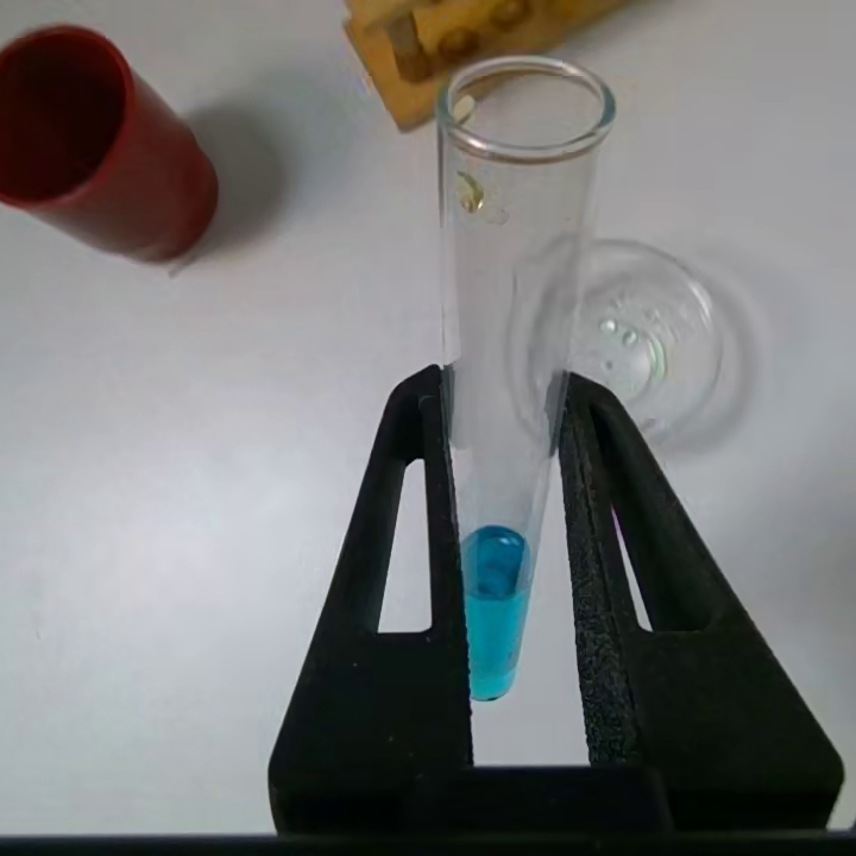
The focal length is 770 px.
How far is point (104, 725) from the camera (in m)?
0.374
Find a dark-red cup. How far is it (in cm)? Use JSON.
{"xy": [81, 150], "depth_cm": 38.4}
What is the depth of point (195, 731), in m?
0.365
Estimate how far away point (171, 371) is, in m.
0.395
